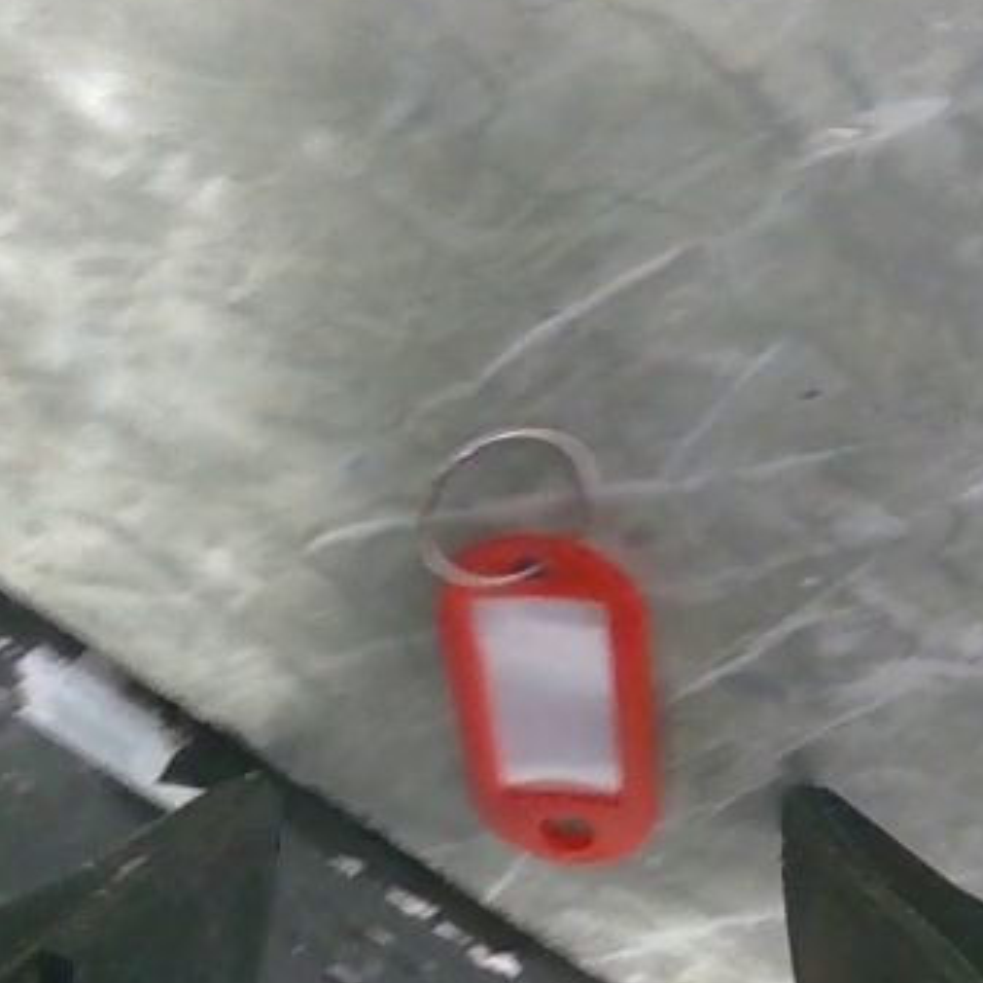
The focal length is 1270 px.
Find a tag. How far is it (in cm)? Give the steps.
Pixel: (544, 640)
Edges: (452, 705), (650, 691)
Size in the image = √((650 - 452)² + (705 - 691)²) = 198 px
True size ≈ 2.2 cm
Distance from the camera = focal length · true size / size in the image = 1270 · 2.2 / 198 = 14.1 cm
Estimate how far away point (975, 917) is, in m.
0.101
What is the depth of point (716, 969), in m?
0.173
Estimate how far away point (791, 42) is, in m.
0.099
